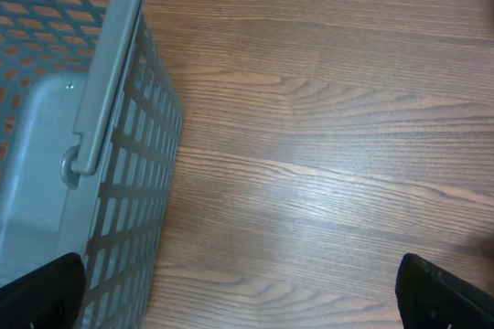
Ignoring sideways offset, the basket at pixel (115, 183) is ahead of the fingertips along the tool axis by 4.2 inches.
In the photo, the basket at pixel (115, 183) is found to the left of the gripper.
